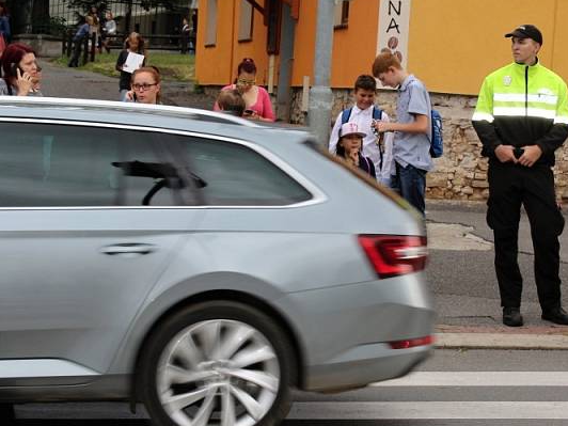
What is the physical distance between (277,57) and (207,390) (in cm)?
3218

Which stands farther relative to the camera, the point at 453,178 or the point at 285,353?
the point at 453,178

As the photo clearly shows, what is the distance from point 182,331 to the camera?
1041 centimetres

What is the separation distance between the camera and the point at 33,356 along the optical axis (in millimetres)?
10277

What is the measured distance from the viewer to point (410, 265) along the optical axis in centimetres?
1085

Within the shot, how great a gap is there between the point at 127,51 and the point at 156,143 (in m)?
27.0

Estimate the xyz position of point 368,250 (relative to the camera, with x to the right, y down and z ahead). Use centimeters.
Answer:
(37, 16, 1067)

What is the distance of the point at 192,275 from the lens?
34.0ft

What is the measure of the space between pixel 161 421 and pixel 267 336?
594 millimetres

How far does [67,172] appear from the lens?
10.6 m

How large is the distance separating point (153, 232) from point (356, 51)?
884 inches

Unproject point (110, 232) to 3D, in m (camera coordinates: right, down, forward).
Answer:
(-0.74, 0.08, 10.37)

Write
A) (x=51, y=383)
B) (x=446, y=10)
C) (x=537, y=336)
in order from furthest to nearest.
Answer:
1. (x=446, y=10)
2. (x=537, y=336)
3. (x=51, y=383)

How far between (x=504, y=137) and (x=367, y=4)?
14745mm

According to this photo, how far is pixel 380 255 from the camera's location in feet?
35.1

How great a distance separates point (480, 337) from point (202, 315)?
6760 millimetres

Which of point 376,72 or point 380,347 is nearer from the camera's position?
point 380,347

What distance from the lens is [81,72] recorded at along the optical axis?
64421mm

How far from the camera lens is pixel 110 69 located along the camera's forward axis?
65721mm

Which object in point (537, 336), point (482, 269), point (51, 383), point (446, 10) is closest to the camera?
point (51, 383)

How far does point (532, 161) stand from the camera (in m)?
17.1

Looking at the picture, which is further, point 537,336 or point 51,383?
point 537,336

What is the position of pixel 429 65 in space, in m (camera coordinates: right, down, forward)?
(1.87, -1.89, 31.01)
